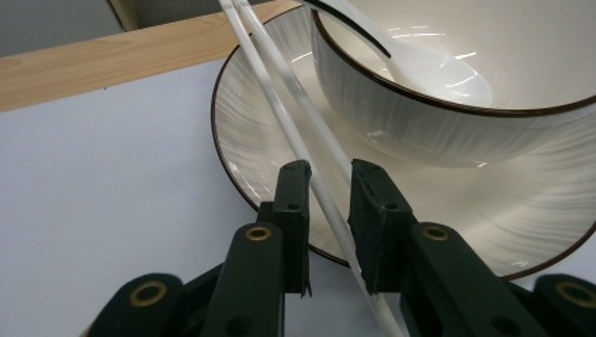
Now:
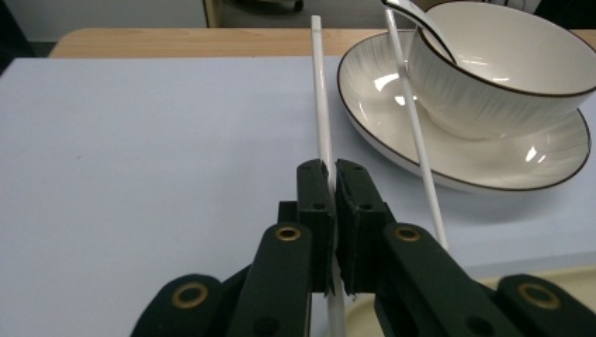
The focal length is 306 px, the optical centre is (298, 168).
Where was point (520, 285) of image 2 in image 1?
on the gripper
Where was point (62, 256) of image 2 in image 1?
out of view
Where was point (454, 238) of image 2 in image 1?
out of view
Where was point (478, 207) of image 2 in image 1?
hidden
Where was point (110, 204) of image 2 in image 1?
out of view
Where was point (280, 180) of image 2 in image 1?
hidden
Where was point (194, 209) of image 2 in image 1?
out of view
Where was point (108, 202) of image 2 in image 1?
out of view
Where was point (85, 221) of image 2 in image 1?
out of view
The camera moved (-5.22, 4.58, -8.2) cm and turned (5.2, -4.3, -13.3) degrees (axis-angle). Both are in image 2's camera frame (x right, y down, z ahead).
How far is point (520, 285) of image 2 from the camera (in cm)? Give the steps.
Same point in image 1: it moves with the camera, so can't triangulate
Estimated depth: about 5.8 cm
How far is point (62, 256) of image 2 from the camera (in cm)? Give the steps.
Same point in image 1: out of view, so can't triangulate
Estimated depth: about 16.2 cm
